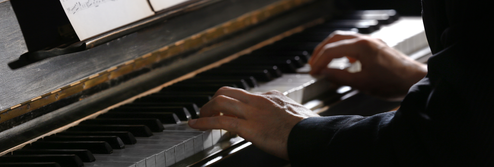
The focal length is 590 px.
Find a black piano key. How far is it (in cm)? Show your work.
Pixel: (128, 121)
Opposite edges: (79, 123), (162, 124)
Size in the image = √((162 − 79)² + (124 − 123)²) = 83 px
Physical size ≈ 8.5 cm
Distance = focal length × physical size ÷ size in the image = 590 × 8.5 ÷ 83 = 60.4 cm
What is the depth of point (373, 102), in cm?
82.1
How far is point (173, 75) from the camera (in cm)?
75.1
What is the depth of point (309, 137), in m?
0.572
